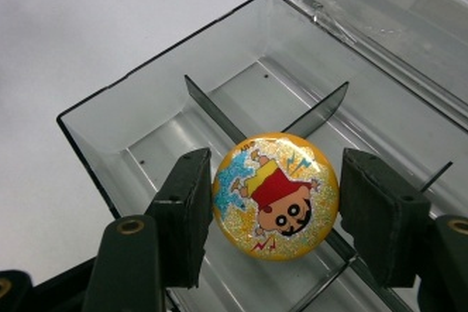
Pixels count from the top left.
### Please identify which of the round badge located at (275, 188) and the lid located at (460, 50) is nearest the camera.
the round badge

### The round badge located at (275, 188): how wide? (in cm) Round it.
roughly 4 cm

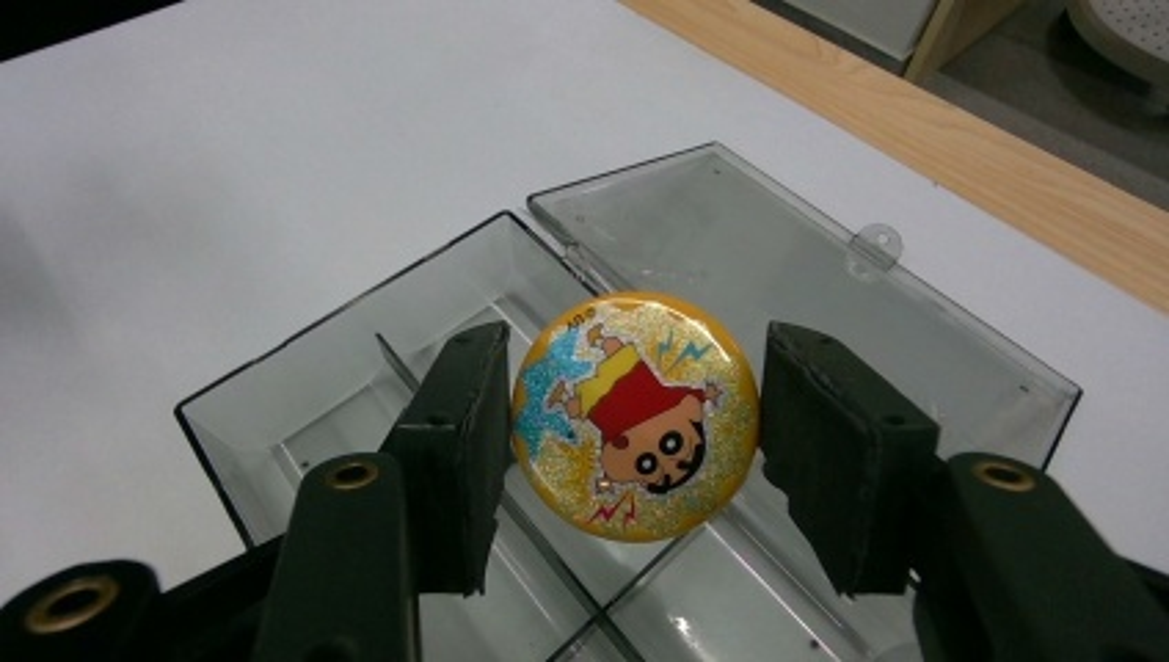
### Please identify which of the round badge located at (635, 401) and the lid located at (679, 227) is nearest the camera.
the round badge

